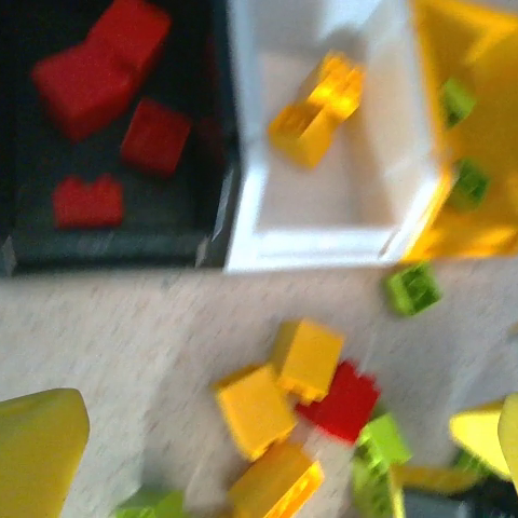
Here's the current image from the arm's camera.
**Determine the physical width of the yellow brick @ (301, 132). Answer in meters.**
0.041

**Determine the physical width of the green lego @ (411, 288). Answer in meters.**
0.036

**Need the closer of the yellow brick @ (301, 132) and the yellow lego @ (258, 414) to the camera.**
yellow lego

